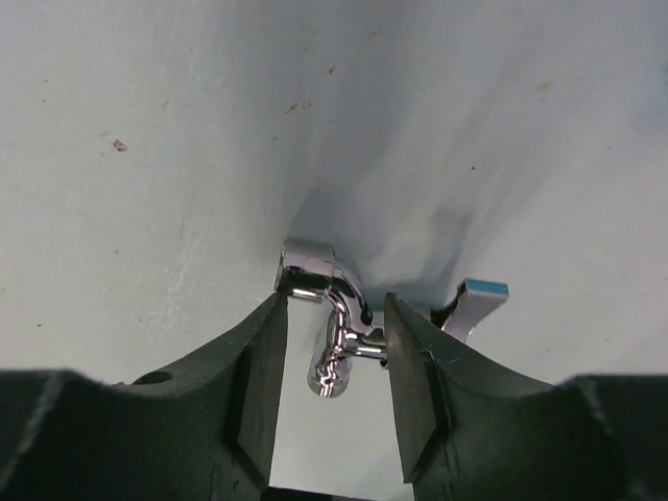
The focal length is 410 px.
i need the depth for pixel (408, 324)
I need it in millimetres. A rough figure will do. Reply in plain English.
Roughly 109 mm from the viewpoint.
Can you tell how far pixel (334, 177) is from the camera, in millimetres? A rough figure will do. Reply in plain English.
It's roughly 141 mm from the lens.
is pixel (269, 337) further away than 200 mm from cam
No
Depth ordering question: pixel (371, 89) in front of pixel (571, 240) relative to the camera?
Yes
I'm wondering how far pixel (408, 324) is from pixel (371, 89). I need it in millimetres. A rough figure will do. Reply in plain English.
Best guess: 70 mm.
Could you estimate how far pixel (198, 122) is from the camera, in millimetres? A rough figure will do. Reply in plain English.
Roughly 126 mm from the viewpoint.
